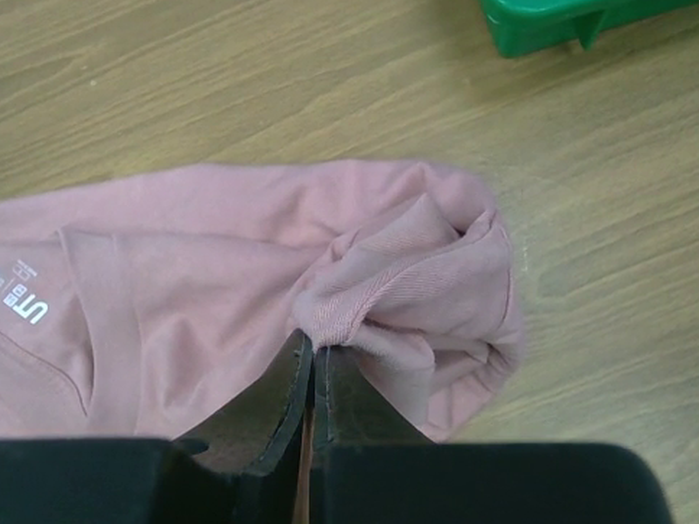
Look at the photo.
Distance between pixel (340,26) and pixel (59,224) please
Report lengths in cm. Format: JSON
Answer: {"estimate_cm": 17.6}
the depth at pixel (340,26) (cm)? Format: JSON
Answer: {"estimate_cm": 29.7}
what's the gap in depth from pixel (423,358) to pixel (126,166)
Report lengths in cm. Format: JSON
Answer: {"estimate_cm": 13.4}
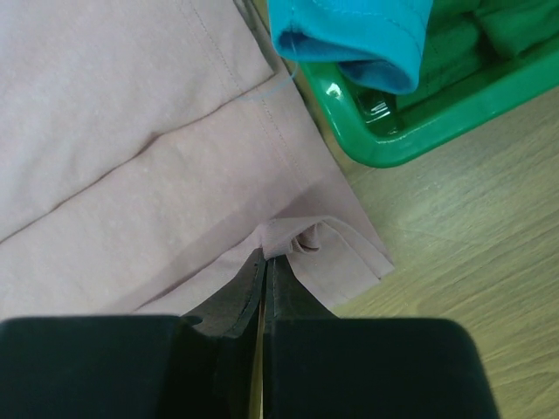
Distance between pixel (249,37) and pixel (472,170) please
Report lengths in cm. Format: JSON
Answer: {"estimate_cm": 13.8}
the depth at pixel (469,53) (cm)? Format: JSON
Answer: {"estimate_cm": 15.5}
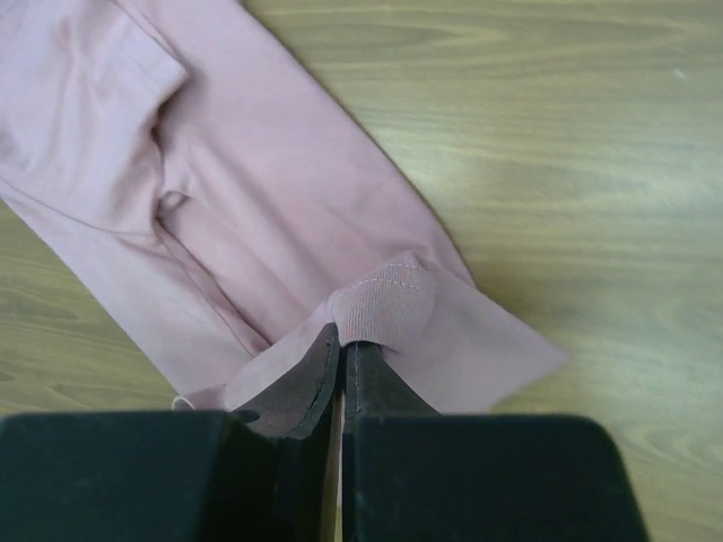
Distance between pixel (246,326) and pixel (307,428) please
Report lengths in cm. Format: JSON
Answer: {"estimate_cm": 25.8}
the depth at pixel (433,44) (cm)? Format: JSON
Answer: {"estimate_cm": 24.9}
